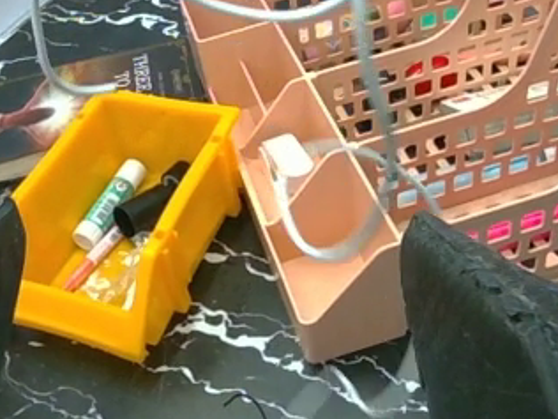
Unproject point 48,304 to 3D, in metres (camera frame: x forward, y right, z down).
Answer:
(0.486, -0.148, 0.060)

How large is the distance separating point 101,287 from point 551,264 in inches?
11.64

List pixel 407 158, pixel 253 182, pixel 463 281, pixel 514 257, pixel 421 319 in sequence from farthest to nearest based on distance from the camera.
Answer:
pixel 253 182
pixel 407 158
pixel 514 257
pixel 421 319
pixel 463 281

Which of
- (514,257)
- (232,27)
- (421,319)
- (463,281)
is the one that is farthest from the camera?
(232,27)

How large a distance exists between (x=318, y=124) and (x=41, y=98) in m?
0.298

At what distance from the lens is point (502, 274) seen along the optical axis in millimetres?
112

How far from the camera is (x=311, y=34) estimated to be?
2.039ft

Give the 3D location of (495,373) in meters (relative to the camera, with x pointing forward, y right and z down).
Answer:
(0.102, 0.027, 0.021)

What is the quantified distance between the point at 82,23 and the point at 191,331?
0.423m

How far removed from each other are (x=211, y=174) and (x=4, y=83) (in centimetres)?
31.2

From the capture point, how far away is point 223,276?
53.7 centimetres

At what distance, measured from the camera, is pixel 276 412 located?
18.25 inches

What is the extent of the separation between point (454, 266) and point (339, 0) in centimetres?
48.2

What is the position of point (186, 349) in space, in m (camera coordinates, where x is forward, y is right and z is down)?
(0.499, -0.061, 0.089)

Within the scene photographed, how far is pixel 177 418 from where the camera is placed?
46.7cm

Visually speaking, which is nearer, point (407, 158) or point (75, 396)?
point (75, 396)

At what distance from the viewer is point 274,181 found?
1.773 feet

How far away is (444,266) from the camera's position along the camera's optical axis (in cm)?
12.3

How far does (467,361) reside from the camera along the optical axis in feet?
0.373

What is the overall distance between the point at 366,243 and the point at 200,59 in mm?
213

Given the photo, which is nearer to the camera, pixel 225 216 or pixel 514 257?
pixel 514 257

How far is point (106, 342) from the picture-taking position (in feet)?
1.546
